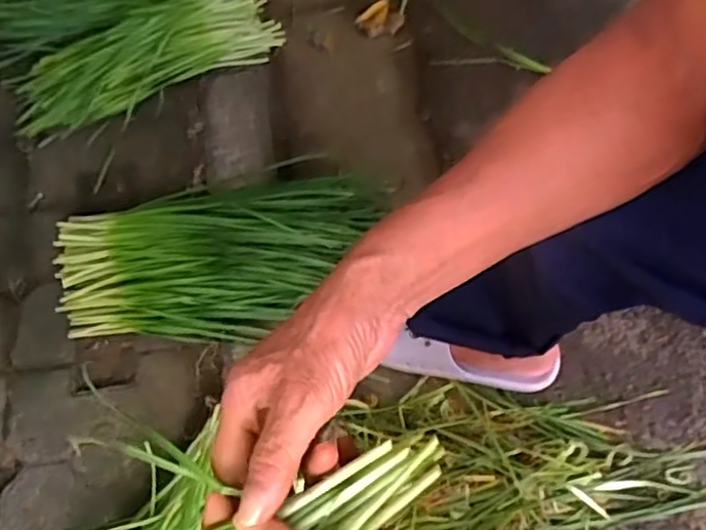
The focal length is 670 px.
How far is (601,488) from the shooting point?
31.11 inches

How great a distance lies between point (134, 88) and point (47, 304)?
1.112 feet

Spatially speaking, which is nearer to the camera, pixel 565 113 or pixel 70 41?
pixel 565 113

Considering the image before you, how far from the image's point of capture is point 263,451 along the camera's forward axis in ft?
1.081

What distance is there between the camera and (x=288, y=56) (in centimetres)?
115.7

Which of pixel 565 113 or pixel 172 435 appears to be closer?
pixel 565 113

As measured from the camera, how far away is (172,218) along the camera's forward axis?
864 mm

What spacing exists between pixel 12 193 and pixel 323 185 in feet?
1.588

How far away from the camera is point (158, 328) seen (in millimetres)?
846

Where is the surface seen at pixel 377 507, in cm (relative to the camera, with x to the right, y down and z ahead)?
(1.3, 12.9, 35.3)

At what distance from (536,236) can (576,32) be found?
83.3cm

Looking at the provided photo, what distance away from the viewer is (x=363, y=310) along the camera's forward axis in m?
0.358

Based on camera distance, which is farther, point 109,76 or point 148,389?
point 109,76

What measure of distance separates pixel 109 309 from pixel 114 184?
8.16 inches

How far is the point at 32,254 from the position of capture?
93.8 cm

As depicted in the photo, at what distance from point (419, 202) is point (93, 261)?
0.611 m

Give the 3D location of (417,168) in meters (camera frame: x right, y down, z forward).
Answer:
(0.101, -0.150, 1.045)

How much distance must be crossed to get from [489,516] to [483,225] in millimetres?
519

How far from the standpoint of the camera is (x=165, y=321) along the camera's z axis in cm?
84.1

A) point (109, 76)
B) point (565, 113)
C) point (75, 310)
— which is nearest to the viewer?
point (565, 113)

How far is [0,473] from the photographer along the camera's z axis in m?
0.802

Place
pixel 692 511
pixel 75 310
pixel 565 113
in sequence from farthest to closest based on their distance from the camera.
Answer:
pixel 75 310 > pixel 692 511 > pixel 565 113

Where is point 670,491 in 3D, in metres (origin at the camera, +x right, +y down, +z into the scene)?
(0.376, 0.268, 0.787)
